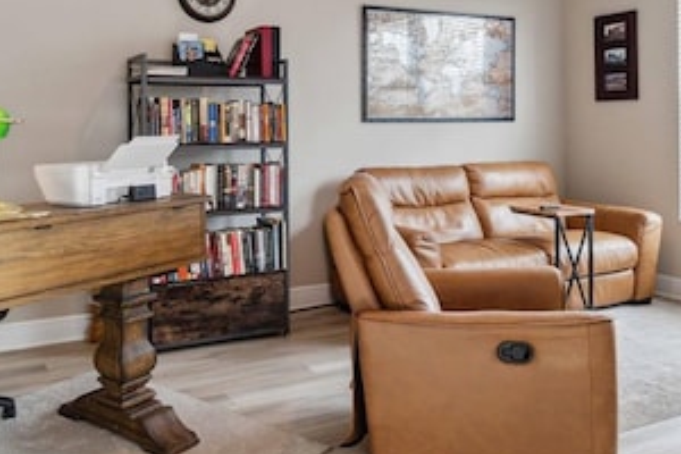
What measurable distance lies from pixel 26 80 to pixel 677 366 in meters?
3.62

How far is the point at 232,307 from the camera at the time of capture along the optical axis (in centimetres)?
386

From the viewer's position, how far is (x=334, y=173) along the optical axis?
4.60 m

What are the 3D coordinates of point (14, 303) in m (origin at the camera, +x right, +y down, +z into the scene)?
(-0.98, 0.22, 2.01)

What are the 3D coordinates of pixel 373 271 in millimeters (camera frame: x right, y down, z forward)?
(105, 142, 2405)

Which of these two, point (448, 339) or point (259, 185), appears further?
point (259, 185)

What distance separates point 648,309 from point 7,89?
4101 mm

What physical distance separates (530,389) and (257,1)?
9.64 feet

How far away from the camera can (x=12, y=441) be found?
8.66 feet

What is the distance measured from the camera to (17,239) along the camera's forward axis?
6.53ft

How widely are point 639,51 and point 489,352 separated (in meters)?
3.69

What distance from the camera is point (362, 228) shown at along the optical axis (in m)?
2.45

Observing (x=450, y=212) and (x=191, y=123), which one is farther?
(x=450, y=212)

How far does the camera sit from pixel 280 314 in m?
4.01

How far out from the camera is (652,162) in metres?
5.03

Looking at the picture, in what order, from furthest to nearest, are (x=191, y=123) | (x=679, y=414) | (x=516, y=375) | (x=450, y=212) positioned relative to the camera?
1. (x=450, y=212)
2. (x=191, y=123)
3. (x=679, y=414)
4. (x=516, y=375)

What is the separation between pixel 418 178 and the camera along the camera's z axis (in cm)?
465

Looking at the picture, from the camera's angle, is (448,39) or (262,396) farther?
(448,39)

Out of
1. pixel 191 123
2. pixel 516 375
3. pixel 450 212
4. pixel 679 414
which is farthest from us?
pixel 450 212

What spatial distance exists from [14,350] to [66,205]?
1.68 metres

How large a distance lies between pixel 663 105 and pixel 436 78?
5.14 ft

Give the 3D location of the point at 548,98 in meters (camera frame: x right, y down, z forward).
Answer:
(1.65, -1.05, 5.55)

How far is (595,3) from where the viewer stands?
17.3 feet
